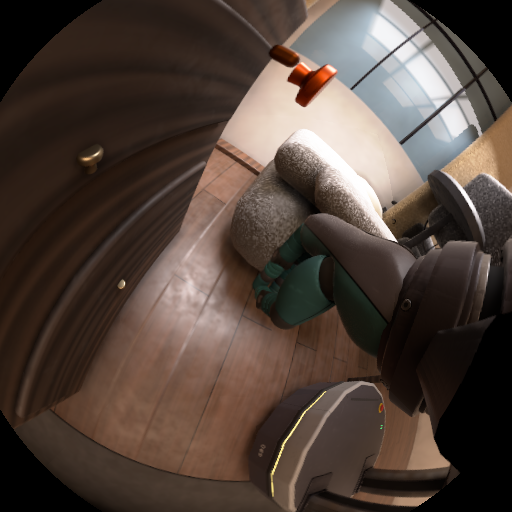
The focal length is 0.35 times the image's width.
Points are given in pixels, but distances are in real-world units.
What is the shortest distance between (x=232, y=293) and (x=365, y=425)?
0.76m

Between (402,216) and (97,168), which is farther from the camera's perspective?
(402,216)

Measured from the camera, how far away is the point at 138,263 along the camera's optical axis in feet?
1.09

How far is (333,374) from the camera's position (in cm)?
71.2

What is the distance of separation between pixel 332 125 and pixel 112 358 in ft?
5.00

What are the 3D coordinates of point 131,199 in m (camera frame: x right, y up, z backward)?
(-0.173, 0.078, -0.199)

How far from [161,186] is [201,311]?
42.4 centimetres

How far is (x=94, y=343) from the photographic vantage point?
0.898 ft

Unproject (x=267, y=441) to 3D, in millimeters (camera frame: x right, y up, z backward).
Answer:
(35, -570, -340)

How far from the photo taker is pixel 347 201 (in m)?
0.36

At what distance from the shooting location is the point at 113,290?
258 millimetres

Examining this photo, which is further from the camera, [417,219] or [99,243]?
[417,219]

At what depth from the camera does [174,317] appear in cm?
50.2

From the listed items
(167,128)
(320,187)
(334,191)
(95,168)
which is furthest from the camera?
(320,187)

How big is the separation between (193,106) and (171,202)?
0.21 m

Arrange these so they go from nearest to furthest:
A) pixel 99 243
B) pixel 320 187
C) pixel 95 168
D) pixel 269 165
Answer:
pixel 95 168
pixel 99 243
pixel 320 187
pixel 269 165

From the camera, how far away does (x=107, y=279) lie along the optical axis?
0.21m

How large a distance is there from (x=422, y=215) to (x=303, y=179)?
1042 mm

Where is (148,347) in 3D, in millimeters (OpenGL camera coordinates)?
(-315, -268, -414)

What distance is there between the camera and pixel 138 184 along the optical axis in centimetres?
19.3

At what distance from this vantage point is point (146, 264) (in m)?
0.46

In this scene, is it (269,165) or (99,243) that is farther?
(269,165)

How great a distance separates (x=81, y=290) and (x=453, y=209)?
4.094ft
